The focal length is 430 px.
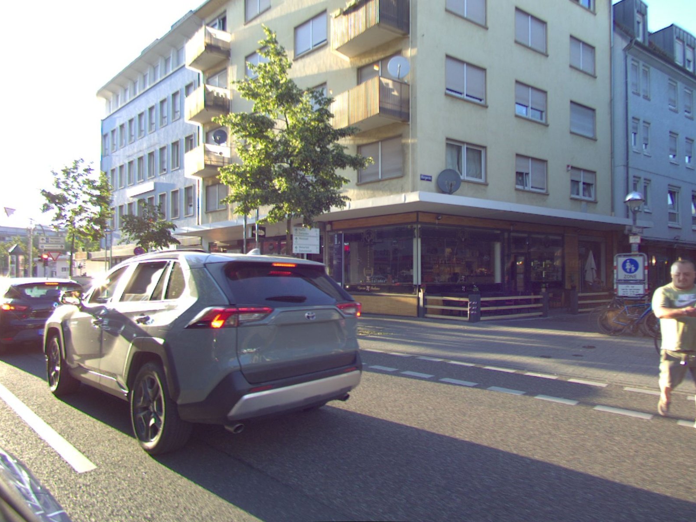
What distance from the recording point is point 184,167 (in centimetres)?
2703

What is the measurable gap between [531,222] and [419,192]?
793 cm

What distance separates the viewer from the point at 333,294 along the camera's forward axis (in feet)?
12.9

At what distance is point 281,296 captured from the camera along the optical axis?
137 inches

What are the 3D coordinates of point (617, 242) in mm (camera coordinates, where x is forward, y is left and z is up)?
(21415, -13601, 902)

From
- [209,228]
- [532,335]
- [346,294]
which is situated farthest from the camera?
[209,228]

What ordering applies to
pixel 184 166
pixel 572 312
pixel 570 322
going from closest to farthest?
pixel 570 322, pixel 572 312, pixel 184 166

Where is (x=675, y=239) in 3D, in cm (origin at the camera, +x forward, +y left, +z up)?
(2411, -1874, 122)

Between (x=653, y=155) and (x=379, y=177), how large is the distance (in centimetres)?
1696

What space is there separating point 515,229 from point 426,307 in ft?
19.4

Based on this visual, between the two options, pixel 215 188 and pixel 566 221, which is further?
pixel 215 188

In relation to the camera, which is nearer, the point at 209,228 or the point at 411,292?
the point at 411,292

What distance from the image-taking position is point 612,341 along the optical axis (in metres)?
9.88

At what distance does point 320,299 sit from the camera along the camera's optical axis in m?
3.78

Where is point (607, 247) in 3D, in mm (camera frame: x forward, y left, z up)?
(21682, -13249, 672)

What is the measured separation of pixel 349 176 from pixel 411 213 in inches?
137

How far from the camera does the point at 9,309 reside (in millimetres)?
8563

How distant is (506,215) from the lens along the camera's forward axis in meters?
16.2

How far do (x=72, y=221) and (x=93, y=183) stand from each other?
268 centimetres

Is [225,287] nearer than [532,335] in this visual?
Yes

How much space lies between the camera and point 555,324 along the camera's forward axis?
13192 mm

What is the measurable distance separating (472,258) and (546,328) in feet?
37.7

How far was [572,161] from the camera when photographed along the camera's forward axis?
1989cm
